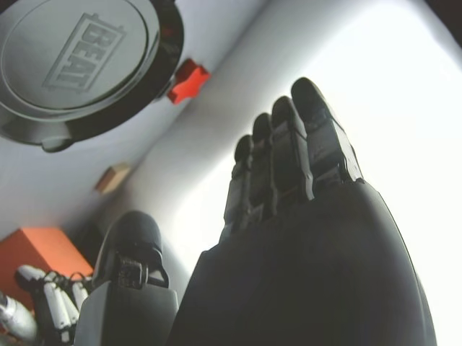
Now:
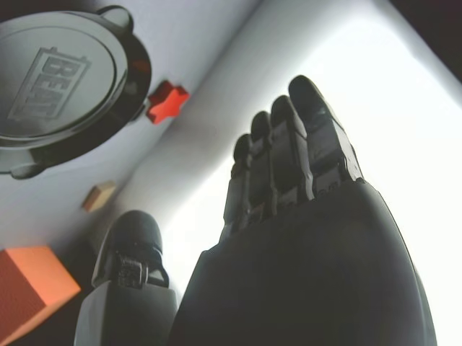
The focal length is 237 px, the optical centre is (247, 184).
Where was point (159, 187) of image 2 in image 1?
[172, 170]
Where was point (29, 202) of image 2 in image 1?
[49, 179]
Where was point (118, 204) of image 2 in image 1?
[130, 187]
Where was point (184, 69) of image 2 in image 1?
[207, 48]
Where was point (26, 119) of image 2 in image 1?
[59, 89]
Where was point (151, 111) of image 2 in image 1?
[174, 90]
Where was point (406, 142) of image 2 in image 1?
[423, 127]
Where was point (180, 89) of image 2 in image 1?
[202, 68]
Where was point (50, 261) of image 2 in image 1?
[63, 242]
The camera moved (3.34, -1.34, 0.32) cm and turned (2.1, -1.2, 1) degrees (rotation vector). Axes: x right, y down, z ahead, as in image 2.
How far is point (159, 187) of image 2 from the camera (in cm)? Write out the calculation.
Same point in image 1: (172, 170)
Lens distortion: small
With the camera's turn undone = (172, 170) rotated by (-2.1, 1.2, -1) degrees = (177, 180)
Shift in x = 177 − 159 = 18 px
Pixels from centre = 177 − 247 = -70 px
Depth = (focal length × move right − pixels from centre × move ahead) ÷ shift = (237 × 3.34 − (-70) × 0.32) ÷ 18 = (791.58 − (-22.4)) ÷ 18 = 813.98 ÷ 18 = 45.2 cm
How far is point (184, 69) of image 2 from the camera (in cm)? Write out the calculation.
Same point in image 1: (207, 48)
Lens distortion: small
With the camera's turn undone = (207, 48) rotated by (-2.1, 1.2, -1) degrees = (211, 60)
Shift in x = 211 − 184 = 27 px
Pixels from centre = 211 − 247 = -36 px
Depth = (focal length × move right − pixels from centre × move ahead) ÷ shift = (237 × 3.34 − (-36) × 0.32) ÷ 27 = (791.58 − (-11.52)) ÷ 27 = 803.1 ÷ 27 = 29.7 cm
